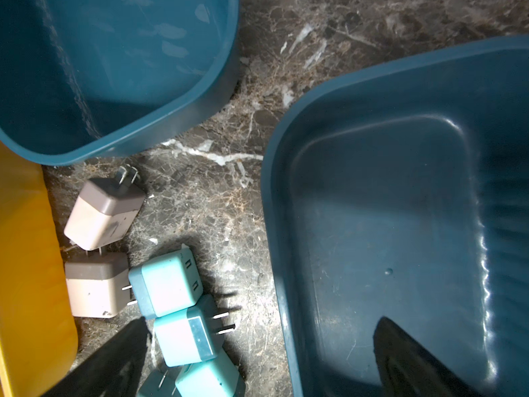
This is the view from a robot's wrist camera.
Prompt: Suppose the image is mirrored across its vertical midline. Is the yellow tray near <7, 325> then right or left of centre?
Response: right

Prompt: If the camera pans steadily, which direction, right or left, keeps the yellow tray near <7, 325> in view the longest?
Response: left

